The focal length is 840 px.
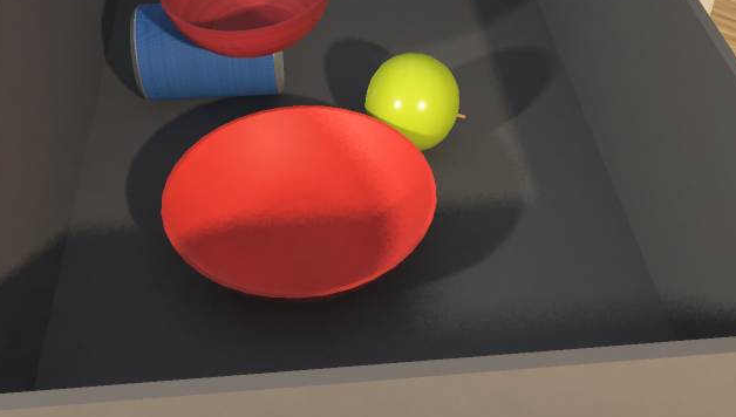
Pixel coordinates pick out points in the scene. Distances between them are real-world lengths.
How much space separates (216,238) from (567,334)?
23.5 centimetres

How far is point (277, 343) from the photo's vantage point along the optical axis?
513 mm

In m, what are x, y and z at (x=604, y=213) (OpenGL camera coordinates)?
(0.166, -0.004, -0.589)

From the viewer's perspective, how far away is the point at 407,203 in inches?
22.21

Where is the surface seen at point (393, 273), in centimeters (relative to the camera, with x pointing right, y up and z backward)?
(1.7, -4.3, -55.2)

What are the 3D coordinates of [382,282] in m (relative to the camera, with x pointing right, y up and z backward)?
(0.009, -0.048, -0.546)

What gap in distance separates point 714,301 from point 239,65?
14.65 inches

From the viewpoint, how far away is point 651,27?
20.68 inches

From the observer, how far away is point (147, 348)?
1.679 ft

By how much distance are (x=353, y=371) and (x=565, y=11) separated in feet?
1.59

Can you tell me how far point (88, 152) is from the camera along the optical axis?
63.8 cm

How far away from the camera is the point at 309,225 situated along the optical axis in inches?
22.75

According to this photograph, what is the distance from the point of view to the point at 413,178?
56.7 cm

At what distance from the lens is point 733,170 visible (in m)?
0.43

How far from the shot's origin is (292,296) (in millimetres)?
481
